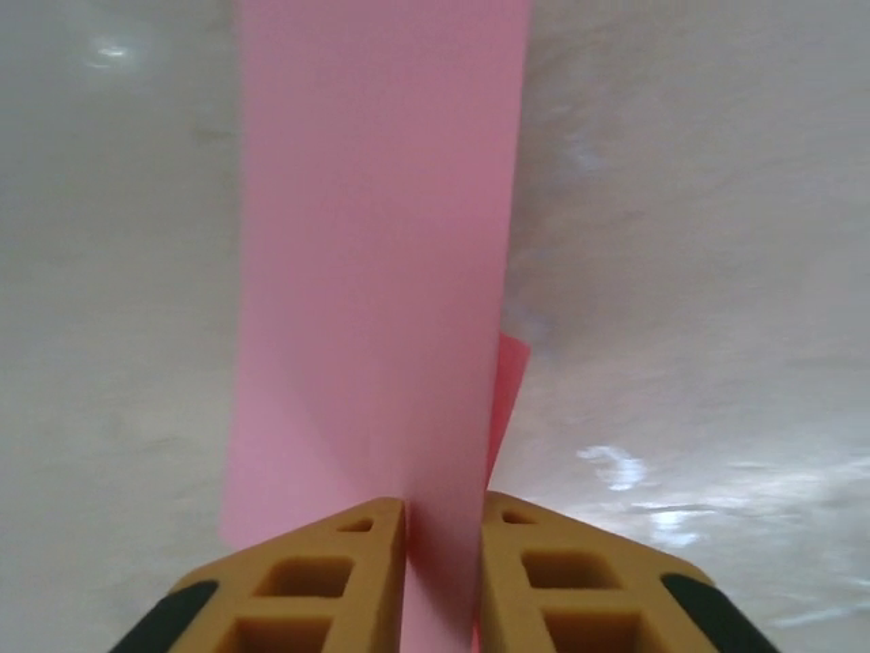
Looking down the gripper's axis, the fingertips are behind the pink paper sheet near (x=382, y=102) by 0.073 m.
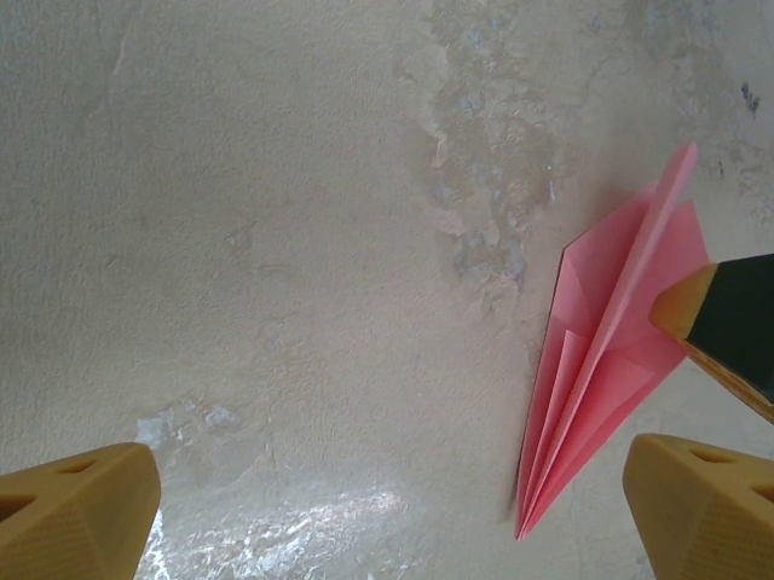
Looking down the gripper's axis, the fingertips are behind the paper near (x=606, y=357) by 0.131 m.
